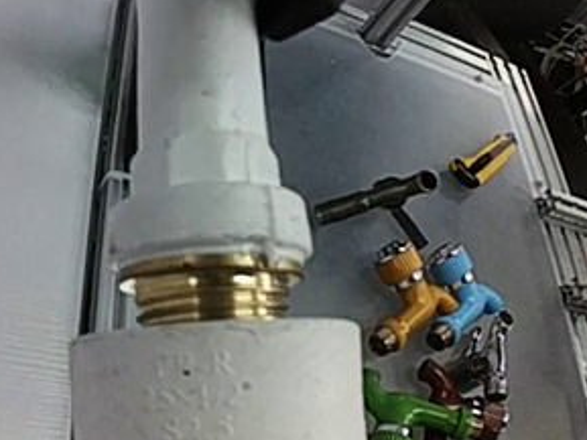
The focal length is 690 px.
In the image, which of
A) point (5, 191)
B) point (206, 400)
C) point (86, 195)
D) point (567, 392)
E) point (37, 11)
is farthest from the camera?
point (567, 392)

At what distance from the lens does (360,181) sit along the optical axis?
662mm

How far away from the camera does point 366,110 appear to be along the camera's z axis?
722mm

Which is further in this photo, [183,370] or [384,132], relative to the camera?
[384,132]

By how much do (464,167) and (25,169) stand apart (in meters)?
0.45

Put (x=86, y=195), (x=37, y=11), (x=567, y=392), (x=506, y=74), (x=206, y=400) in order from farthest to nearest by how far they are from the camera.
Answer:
(x=506, y=74) > (x=567, y=392) > (x=37, y=11) > (x=86, y=195) > (x=206, y=400)

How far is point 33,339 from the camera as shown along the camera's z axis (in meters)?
0.44

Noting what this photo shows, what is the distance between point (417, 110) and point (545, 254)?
22.2 cm

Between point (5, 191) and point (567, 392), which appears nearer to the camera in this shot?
point (5, 191)

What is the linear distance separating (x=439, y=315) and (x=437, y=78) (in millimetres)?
345

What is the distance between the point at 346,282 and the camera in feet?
1.93

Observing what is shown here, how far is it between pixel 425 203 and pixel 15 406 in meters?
0.44

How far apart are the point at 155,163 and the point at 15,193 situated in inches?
17.21

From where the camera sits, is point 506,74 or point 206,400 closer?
point 206,400

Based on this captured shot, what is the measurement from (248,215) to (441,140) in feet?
2.33

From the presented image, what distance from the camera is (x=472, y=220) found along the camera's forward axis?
2.367ft

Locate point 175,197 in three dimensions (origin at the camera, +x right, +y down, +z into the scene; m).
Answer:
(-0.014, -0.003, 0.080)

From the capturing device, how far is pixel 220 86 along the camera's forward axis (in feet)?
0.29

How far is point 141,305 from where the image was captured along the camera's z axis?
0.08 m

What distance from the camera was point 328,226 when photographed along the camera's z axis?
0.61 metres

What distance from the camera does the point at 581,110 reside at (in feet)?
5.92

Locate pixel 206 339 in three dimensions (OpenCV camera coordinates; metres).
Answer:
(-0.009, 0.012, 0.070)

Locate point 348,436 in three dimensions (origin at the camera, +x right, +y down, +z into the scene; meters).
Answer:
(0.006, 0.025, 0.076)
